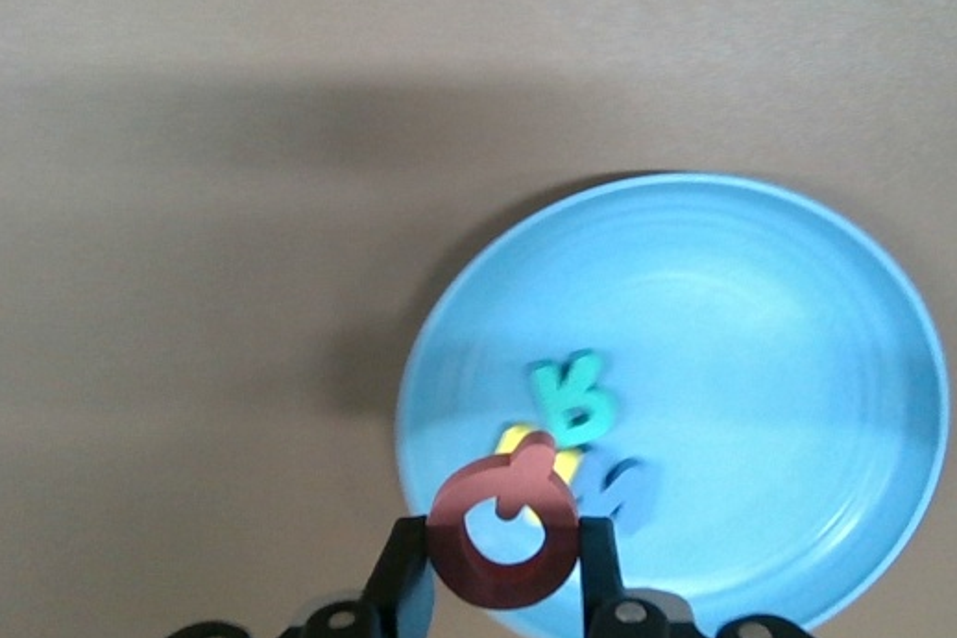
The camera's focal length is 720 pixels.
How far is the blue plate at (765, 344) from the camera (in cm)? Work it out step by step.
True size ≈ 19.0 cm
Opposite edges: (449, 287), (933, 489)
Apparent size = √((933 − 449)² + (489 − 287)²) = 524 px
Depth = focal length × true size / apparent size = 720 × 19.0 / 524 = 26.1 cm
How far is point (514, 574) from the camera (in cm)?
15.0
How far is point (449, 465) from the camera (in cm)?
27.2
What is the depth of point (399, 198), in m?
0.26
